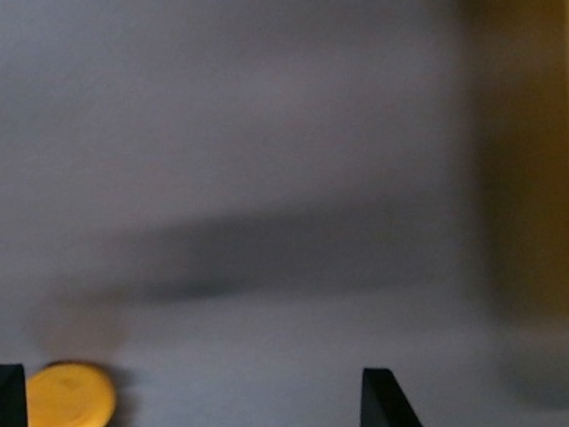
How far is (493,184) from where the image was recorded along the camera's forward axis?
200mm

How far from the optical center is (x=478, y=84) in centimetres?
18.3

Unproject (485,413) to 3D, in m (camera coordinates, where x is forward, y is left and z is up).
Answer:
(0.251, -0.084, -0.083)

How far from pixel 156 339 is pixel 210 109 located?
97 millimetres

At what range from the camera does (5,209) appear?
194 millimetres

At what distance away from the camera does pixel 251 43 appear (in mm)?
173

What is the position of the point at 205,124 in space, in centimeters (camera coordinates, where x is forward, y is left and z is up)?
(18.4, 2.6, 2.9)

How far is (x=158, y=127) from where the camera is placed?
184mm

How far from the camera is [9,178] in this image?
18.8cm

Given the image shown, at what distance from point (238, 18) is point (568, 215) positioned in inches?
5.26

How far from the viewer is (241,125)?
186mm

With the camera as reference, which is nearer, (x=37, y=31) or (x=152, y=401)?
(x=37, y=31)

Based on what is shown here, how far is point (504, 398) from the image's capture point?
0.25 metres

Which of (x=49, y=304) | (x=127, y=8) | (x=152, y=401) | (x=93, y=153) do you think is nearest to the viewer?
(x=127, y=8)

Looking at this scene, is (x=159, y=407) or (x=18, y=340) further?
(x=159, y=407)

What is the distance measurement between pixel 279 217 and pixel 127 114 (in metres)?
0.06

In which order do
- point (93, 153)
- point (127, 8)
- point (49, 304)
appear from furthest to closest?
1. point (49, 304)
2. point (93, 153)
3. point (127, 8)

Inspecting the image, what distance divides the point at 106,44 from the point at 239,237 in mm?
80

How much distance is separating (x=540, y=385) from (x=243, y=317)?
125 mm

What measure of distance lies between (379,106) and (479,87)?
32mm

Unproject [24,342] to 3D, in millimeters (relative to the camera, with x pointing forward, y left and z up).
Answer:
(222, 103, -51)

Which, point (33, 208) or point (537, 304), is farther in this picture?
point (537, 304)

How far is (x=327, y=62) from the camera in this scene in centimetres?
17.7
